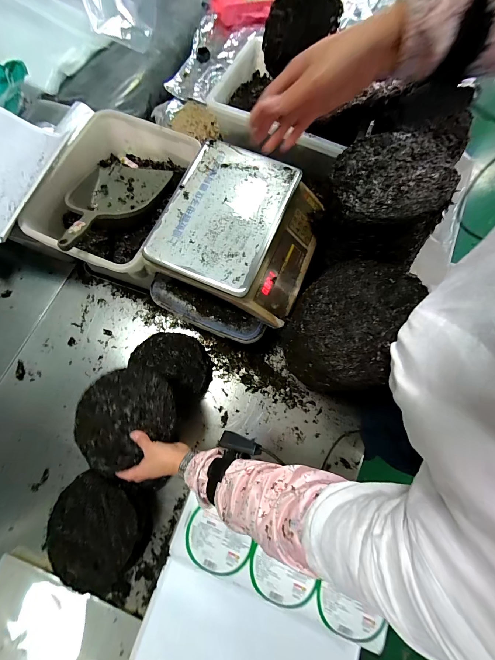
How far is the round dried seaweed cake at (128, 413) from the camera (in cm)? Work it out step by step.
Endpoints: (114, 369), (114, 476)
Real span ≈ 22.5 cm
Span in the image = 476 − 369 = 107 px
Focal length ≈ 270 px
Depth = focal length × real span ÷ span in the image = 270 × 22.5 ÷ 107 = 56.8 cm
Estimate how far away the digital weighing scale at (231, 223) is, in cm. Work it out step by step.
Endpoints: (173, 194), (310, 260)
Real span ≈ 33.9 cm
Span in the image = √((310 − 173)² + (260 − 194)²) = 152 px
Depth = focal length × real span ÷ span in the image = 270 × 33.9 ÷ 152 = 60.2 cm
